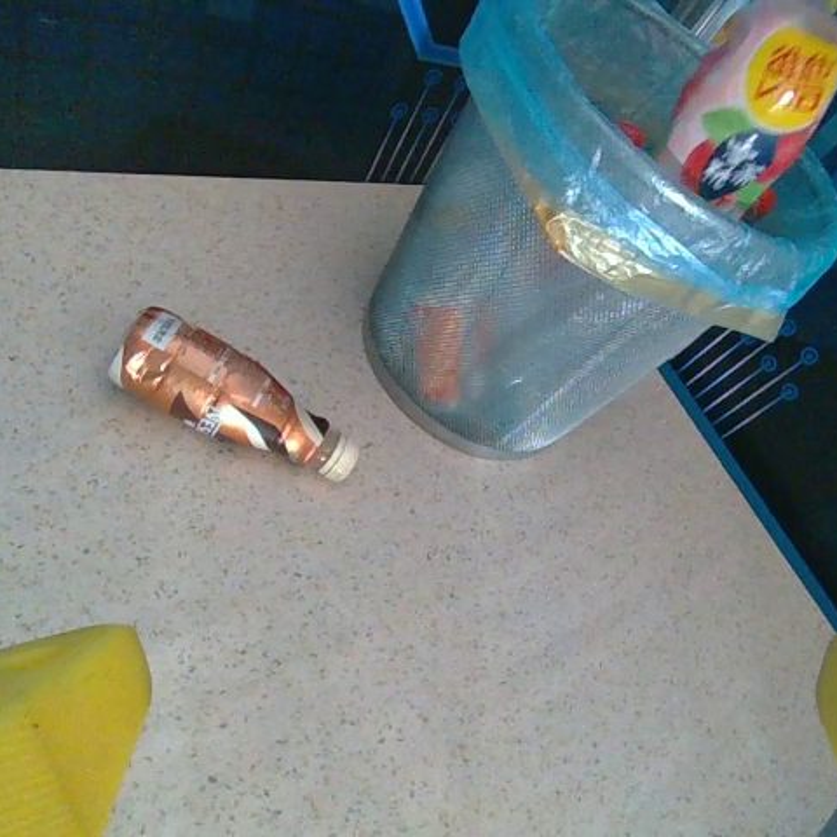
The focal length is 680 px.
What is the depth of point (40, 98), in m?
0.462
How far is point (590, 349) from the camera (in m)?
0.433
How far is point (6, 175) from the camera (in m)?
0.487
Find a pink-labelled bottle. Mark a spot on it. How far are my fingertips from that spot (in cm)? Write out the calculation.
Where the fingertips would meet: at (479, 666), depth ≈ 9.3 cm
Pink-labelled bottle: at (750, 105), depth ≈ 31.6 cm
Forward = object depth - fingertip depth = 31.6 - 9.3 = 22.3 cm
Right of the fingertips ≈ 13.0 cm
Down from the fingertips ≈ -18.1 cm
Straight-line distance = √(forward² + right² + down²) = √(22.3² + 13.0² + (-18.1)²) = 31.5 cm
